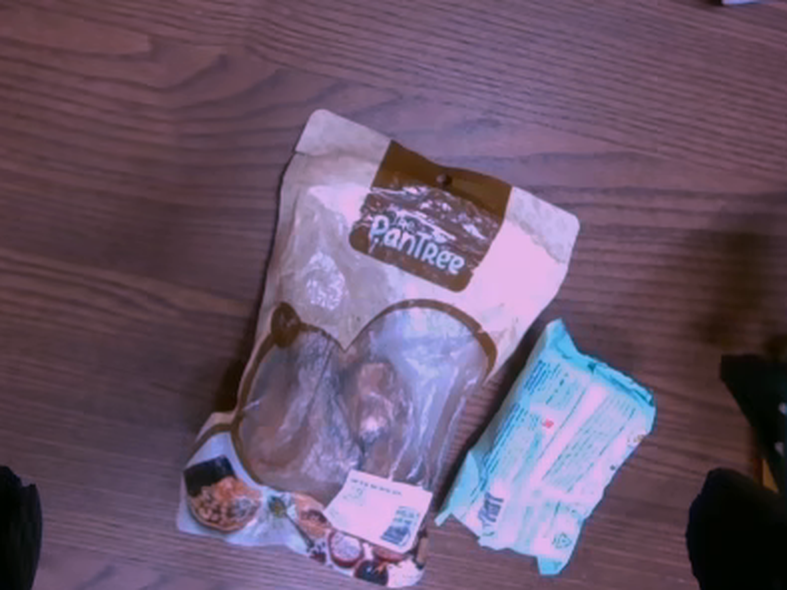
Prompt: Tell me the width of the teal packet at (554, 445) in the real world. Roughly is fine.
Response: approximately 7 centimetres

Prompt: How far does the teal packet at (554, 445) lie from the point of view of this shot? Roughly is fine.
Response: approximately 34 centimetres

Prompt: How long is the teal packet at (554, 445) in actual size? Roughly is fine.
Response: approximately 12 centimetres

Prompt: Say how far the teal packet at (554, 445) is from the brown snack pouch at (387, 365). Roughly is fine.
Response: approximately 10 centimetres

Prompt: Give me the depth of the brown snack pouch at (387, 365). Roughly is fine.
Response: approximately 34 centimetres

